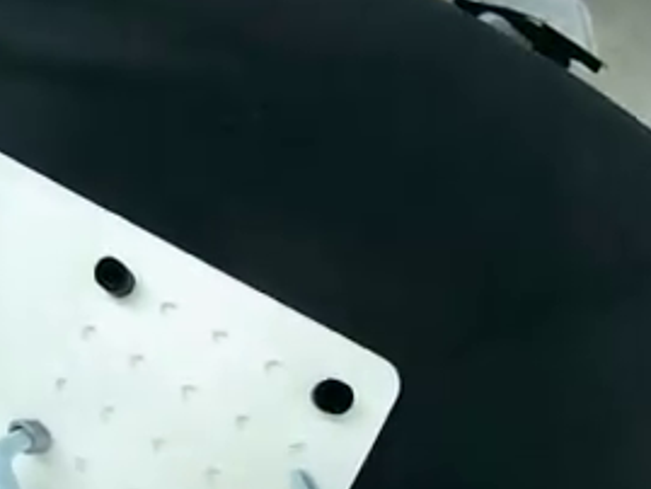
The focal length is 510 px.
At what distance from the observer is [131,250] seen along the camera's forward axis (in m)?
0.17

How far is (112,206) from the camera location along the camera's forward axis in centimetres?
17.6

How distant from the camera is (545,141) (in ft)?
0.70

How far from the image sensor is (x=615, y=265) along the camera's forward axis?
7.79 inches

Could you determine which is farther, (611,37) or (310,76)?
(611,37)

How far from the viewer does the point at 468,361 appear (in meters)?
0.17

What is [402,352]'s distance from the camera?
0.567 feet

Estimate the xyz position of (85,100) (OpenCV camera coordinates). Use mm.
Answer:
(-97, -63, 190)

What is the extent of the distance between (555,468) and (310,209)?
0.14 metres

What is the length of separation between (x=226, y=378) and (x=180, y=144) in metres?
0.09

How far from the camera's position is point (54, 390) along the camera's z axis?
0.15 m

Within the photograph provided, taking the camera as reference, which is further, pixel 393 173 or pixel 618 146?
pixel 618 146

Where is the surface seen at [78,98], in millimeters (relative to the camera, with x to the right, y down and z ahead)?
(-101, -64, 190)

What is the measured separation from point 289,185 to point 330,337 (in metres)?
0.06

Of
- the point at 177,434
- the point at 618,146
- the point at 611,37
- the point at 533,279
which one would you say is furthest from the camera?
the point at 611,37

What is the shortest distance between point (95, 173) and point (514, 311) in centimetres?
16.7

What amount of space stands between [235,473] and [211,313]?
52 millimetres

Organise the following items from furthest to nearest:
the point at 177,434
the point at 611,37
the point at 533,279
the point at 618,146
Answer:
the point at 611,37
the point at 618,146
the point at 533,279
the point at 177,434

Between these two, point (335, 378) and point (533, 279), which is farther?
point (533, 279)

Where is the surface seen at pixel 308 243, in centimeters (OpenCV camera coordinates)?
(-0.6, 0.0, 18.1)

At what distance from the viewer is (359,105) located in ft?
0.67

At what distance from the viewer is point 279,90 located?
0.660 feet

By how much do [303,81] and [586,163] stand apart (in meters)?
0.13
